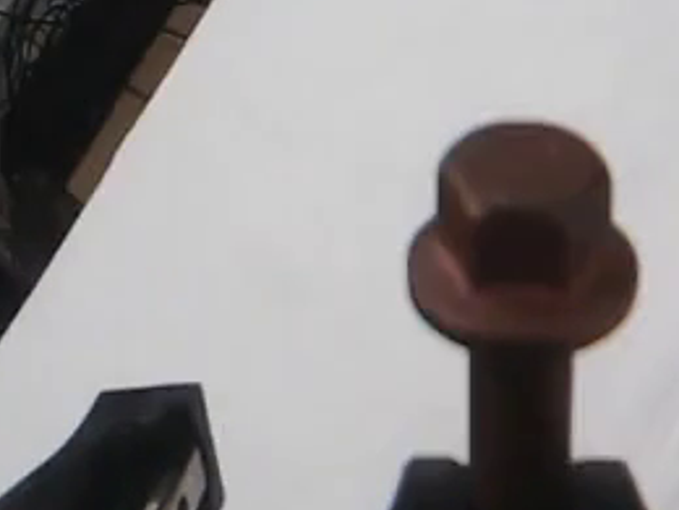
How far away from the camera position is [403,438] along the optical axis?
424mm

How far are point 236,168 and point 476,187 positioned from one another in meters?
0.466

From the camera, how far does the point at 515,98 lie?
46.2 cm

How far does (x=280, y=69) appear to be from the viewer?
0.567 meters

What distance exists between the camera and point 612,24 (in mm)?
447

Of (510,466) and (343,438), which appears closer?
(510,466)

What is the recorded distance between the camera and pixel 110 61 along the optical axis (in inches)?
50.28

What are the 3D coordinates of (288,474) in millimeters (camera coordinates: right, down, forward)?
(-16, 73, 451)

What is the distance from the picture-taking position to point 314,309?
0.482m

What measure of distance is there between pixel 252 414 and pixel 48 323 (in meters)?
0.148

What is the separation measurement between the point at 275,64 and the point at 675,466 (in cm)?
28.8

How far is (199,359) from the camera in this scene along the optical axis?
511 millimetres

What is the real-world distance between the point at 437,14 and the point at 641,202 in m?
0.150

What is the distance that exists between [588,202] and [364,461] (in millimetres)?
348

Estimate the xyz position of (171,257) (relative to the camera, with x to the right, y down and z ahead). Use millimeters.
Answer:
(-68, 1, 555)

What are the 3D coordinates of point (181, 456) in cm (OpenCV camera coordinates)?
(-2.0, 2.6, 17.6)

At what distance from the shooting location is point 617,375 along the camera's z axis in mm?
377

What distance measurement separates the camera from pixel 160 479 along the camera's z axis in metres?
0.174

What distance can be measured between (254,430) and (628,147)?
0.166 meters
